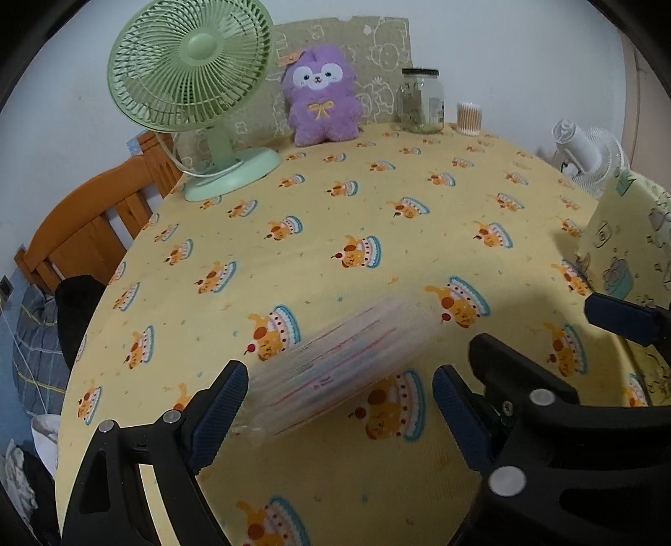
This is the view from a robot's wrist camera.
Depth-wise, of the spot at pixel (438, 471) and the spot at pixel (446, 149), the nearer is the spot at pixel (438, 471).
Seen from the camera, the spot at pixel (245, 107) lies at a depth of 419 millimeters.
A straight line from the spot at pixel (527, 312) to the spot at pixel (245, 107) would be 589 millimeters long.
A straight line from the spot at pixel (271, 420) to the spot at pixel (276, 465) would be 24 millimeters long.
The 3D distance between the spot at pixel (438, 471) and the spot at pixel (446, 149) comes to 420 millimeters.
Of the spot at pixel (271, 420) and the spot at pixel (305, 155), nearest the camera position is the spot at pixel (271, 420).
